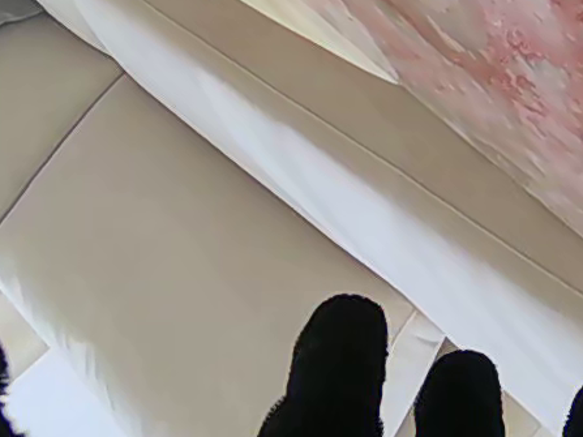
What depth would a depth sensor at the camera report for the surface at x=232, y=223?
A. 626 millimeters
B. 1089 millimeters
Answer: A
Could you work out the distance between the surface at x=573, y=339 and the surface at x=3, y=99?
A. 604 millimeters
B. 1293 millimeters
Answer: A
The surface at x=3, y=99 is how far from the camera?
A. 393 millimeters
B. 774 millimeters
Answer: B
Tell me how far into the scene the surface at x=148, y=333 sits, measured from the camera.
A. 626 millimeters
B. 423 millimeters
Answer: A
